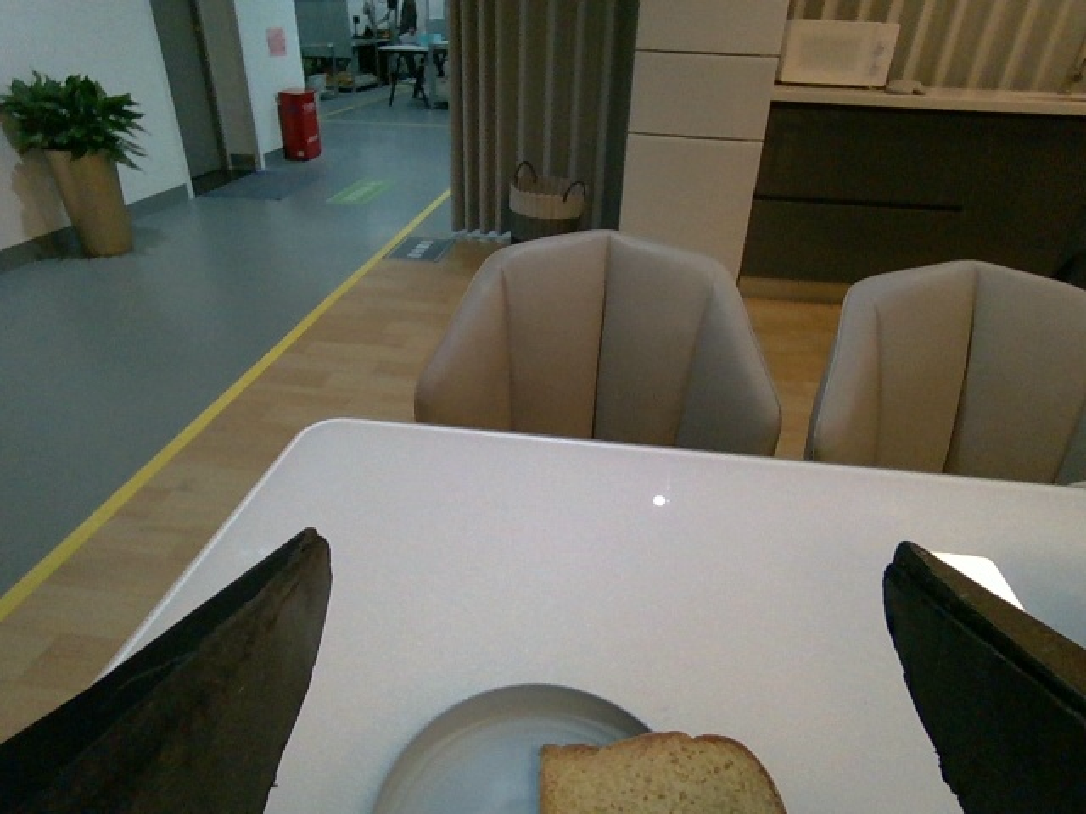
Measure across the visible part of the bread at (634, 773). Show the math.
True span ≈ 13.8 cm
Opposite edges: (540, 773), (767, 773)
Apparent span = 767 - 540 = 227 px
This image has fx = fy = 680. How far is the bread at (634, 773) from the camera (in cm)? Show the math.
Distance = focal length · true span / apparent span = 680 · 13.8 / 227 = 41.3 cm
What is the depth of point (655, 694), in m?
0.504
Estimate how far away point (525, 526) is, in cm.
68.2
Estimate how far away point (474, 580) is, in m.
0.611
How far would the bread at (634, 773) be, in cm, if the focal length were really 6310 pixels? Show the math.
Distance = focal length · true span / apparent span = 6310 · 13.8 / 227 = 383.6 cm
